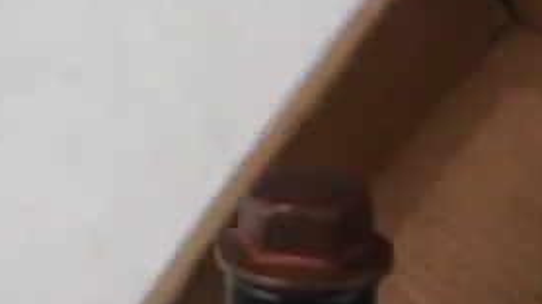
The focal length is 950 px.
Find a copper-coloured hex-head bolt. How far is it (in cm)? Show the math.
Location: (303, 234)
Endpoints: (227, 229), (375, 229)
Span in the image = 375 − 227 = 148 px
Real span ≈ 1.7 cm
Distance from the camera = focal length × real span ÷ span in the image = 950 × 1.7 ÷ 148 = 10.9 cm
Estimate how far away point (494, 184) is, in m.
0.202
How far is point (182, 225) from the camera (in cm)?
23.1
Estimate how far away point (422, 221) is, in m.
0.206
